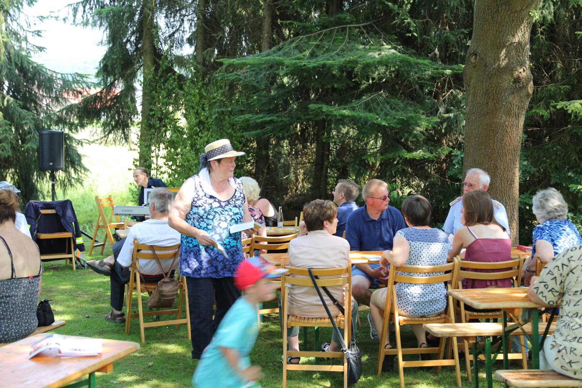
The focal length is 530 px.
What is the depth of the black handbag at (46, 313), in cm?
376.0
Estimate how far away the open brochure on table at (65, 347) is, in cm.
237.9
